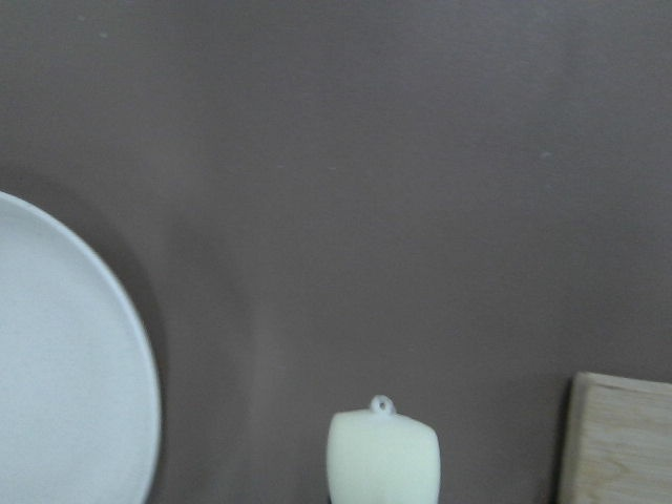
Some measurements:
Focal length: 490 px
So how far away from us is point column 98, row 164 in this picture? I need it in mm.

245 millimeters.

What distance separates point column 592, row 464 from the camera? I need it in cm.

19.8 centimeters.

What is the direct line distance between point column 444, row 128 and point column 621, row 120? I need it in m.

0.076 meters.

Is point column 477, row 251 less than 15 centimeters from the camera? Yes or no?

No.

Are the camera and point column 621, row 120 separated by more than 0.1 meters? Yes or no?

Yes.

